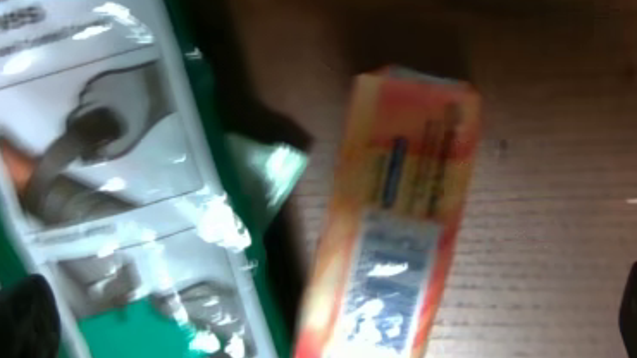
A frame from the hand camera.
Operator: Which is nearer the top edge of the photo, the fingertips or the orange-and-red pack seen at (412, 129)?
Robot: The orange-and-red pack seen at (412, 129)
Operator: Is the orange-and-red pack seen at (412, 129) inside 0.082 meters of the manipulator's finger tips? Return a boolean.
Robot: True
